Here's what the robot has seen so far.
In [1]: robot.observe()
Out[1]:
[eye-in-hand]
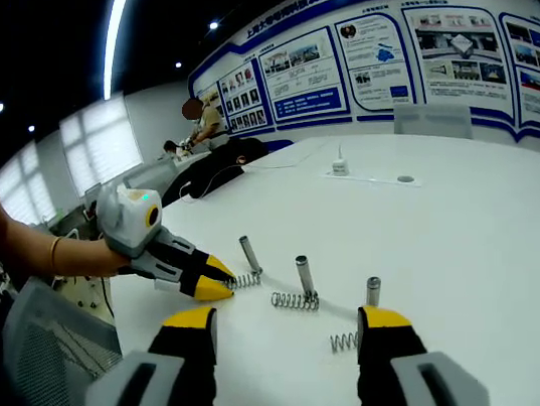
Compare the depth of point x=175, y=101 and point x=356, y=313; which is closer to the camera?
point x=356, y=313
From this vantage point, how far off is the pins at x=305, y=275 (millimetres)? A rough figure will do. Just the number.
197
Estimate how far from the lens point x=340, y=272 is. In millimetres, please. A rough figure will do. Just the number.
237
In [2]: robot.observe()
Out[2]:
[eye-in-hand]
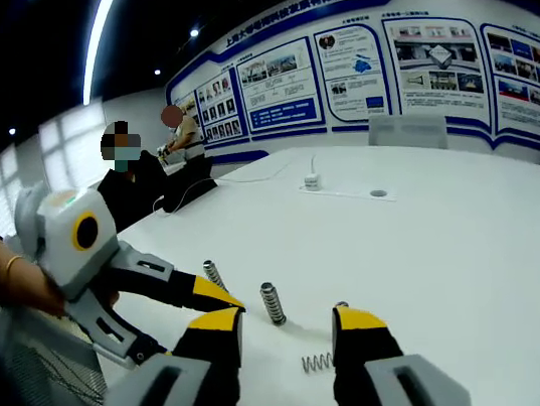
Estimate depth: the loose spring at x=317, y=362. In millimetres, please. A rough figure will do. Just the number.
149
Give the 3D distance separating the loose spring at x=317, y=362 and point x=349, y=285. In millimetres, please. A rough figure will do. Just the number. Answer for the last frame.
110
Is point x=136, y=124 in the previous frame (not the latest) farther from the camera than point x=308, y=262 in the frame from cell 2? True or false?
true
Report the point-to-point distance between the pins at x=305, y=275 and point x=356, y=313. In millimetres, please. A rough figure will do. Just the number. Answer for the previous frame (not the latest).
67
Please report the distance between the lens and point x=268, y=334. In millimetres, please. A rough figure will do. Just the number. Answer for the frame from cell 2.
195
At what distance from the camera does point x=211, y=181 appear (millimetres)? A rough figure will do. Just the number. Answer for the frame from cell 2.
802
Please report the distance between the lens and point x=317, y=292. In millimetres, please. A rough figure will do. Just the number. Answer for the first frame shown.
220
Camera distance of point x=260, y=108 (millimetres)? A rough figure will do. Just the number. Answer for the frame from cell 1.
3025
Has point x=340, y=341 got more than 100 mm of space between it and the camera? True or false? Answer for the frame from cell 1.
true
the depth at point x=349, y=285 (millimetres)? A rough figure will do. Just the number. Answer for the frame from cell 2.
232
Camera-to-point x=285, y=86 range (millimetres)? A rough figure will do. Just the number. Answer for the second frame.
2296
